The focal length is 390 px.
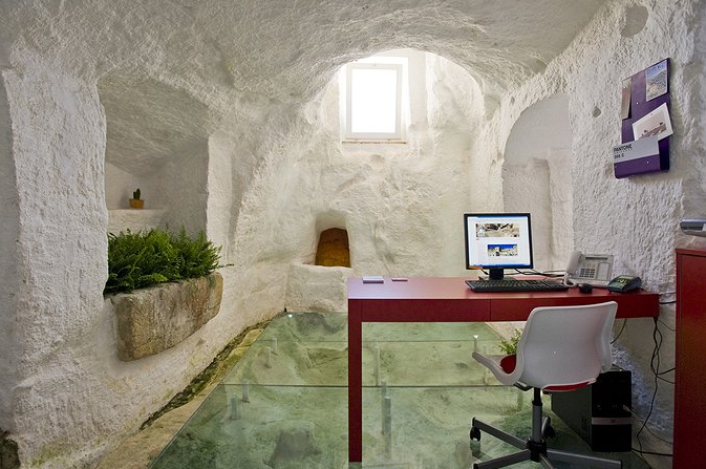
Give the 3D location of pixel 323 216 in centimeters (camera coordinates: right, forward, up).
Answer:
(-49, 646, 30)

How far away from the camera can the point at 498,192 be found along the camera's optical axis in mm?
4731

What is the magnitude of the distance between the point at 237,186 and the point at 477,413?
3434 mm

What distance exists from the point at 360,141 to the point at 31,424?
17.5 feet

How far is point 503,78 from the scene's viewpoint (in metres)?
4.03

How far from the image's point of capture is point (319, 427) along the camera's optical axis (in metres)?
2.67

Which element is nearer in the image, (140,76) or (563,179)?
(140,76)

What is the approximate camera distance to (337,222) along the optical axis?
262 inches

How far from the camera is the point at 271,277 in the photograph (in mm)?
5907

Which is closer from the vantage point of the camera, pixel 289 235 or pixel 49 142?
pixel 49 142

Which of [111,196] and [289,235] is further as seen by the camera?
[289,235]

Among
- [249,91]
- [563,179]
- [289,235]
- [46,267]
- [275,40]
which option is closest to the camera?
[46,267]

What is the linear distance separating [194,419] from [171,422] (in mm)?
297

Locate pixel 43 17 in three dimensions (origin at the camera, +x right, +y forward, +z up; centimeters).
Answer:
(-163, 200, 114)

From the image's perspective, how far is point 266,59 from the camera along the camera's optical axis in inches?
132

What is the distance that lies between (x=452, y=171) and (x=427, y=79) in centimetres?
163

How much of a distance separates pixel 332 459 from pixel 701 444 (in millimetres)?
1776

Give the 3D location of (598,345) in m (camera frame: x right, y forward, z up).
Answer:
(1.20, 1.93, -0.54)

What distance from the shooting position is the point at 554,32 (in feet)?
9.82

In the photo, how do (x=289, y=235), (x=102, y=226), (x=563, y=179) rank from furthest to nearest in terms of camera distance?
(x=289, y=235) → (x=563, y=179) → (x=102, y=226)

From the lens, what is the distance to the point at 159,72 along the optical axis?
2949 mm

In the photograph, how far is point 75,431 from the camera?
235 centimetres

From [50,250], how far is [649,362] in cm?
356
